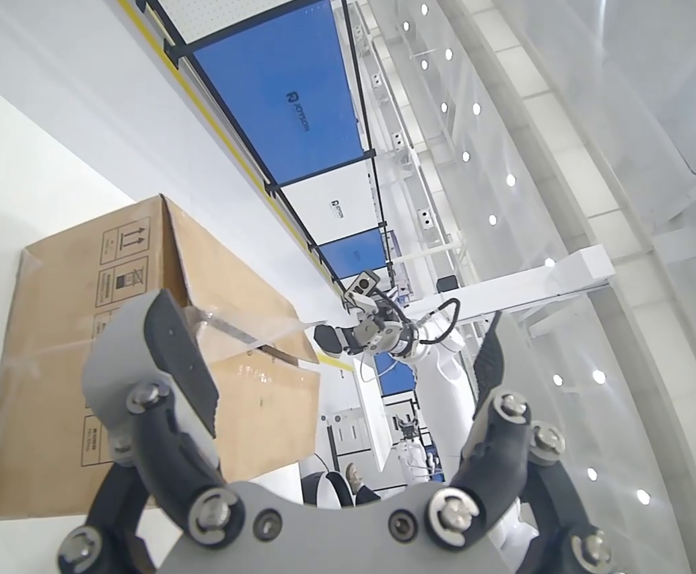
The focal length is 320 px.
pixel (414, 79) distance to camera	7.79 m
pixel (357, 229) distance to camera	4.57 m
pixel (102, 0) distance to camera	1.43 m
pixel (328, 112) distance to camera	2.72 m
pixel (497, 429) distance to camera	0.08 m
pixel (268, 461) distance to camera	0.32 m
